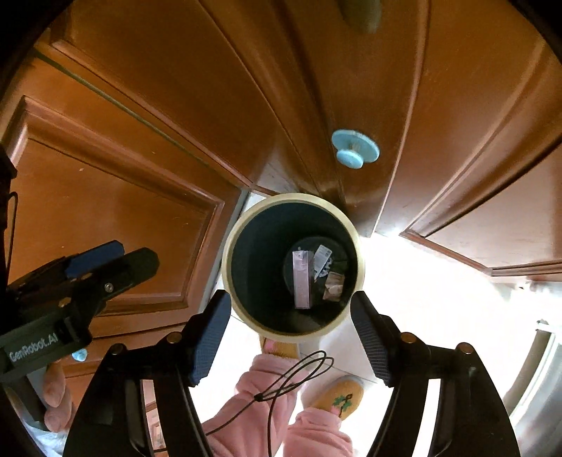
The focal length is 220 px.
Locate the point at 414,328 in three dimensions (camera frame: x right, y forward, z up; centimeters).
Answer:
(33.7, 46.2, -22.8)

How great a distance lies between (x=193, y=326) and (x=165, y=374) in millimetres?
31

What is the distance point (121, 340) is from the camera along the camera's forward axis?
360 mm

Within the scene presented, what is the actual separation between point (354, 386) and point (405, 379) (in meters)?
0.583

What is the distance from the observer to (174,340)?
8.2 centimetres

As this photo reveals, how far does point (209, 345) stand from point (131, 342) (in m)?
0.502

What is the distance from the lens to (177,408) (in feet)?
0.159

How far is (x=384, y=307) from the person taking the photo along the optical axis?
1.630ft

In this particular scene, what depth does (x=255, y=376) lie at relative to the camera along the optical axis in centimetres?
42.0

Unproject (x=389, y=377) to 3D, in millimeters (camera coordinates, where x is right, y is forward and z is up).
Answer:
(40, 64, -52)

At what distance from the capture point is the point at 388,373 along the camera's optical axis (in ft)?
0.214

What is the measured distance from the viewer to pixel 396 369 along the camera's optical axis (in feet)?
0.207

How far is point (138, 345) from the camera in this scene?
0.412 meters

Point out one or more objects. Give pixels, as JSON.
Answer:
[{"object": "pale blue knob", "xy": [354, 149]}]
